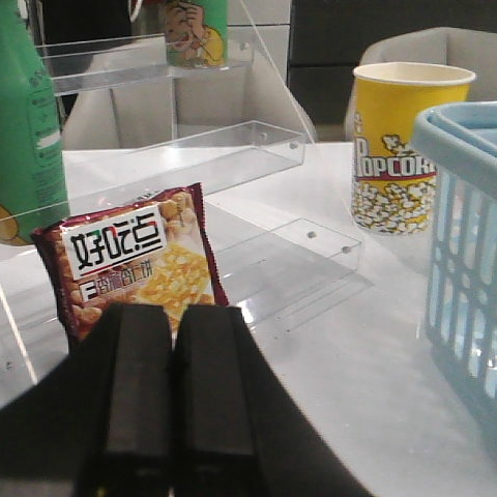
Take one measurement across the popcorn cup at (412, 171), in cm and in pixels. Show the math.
Real span ≈ 19.3 cm
Opposite edges: (411, 232), (414, 64)
Apparent span = sqrt((414 - 411)^2 + (232 - 64)^2) = 168 px
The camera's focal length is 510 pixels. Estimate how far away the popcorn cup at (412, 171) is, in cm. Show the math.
Distance = focal length * real span / apparent span = 510 * 19.3 / 168 = 58.6 cm
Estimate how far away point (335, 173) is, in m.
0.791
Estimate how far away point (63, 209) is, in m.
0.379
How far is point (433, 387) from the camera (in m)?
0.377
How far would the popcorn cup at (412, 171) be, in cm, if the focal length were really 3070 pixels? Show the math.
Distance = focal length * real span / apparent span = 3070 * 19.3 / 168 = 352.7 cm
